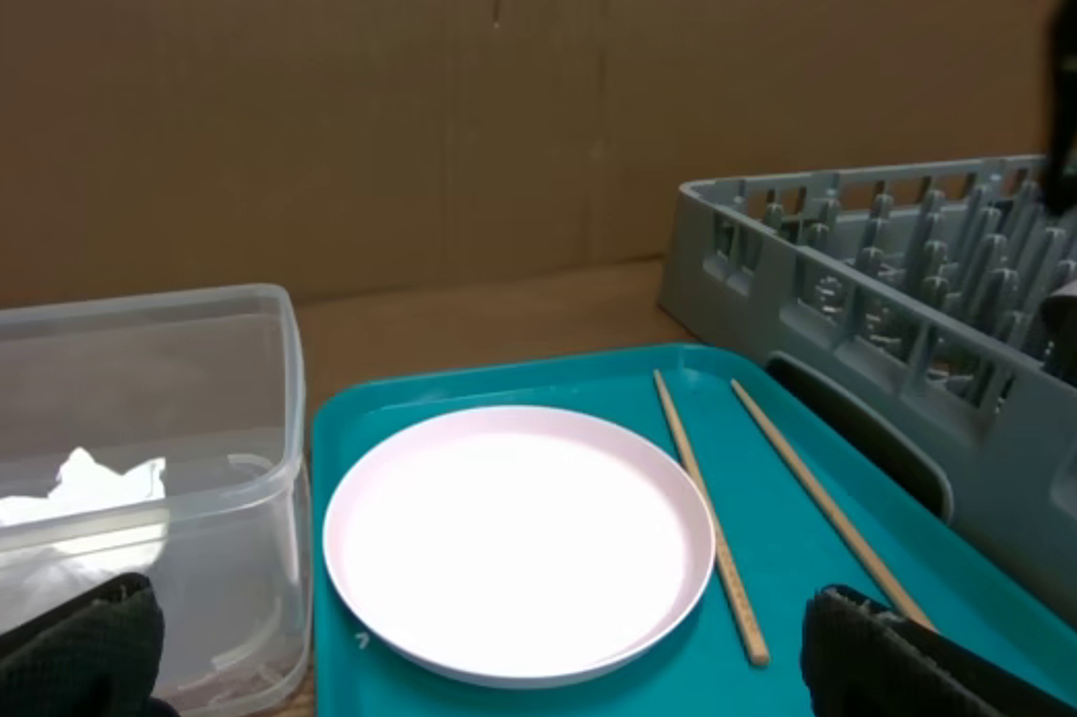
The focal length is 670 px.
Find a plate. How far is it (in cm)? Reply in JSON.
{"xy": [517, 525], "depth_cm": 34.4}
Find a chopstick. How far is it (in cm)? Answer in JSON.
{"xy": [757, 649], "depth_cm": 27.9}
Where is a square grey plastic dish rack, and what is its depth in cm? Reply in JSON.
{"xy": [918, 255], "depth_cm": 59.7}
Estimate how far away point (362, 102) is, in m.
0.538
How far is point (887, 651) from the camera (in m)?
0.077
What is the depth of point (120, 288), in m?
0.557
